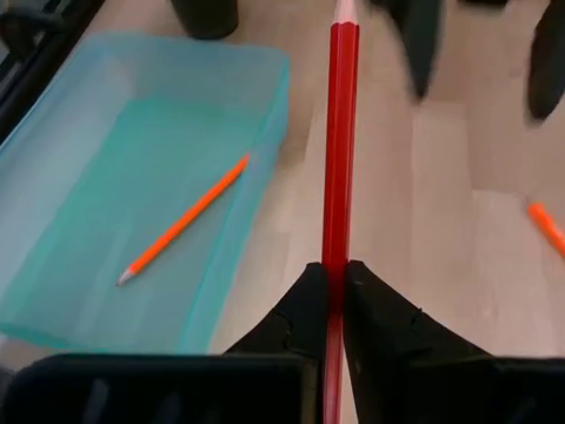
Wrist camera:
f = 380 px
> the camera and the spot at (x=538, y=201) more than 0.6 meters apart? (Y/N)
N
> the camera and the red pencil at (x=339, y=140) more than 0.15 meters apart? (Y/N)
N
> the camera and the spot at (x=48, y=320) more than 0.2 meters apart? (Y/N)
Y
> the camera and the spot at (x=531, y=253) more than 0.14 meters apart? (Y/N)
Y
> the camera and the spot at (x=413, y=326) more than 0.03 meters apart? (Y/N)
Y
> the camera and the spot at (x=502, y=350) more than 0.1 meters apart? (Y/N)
Y
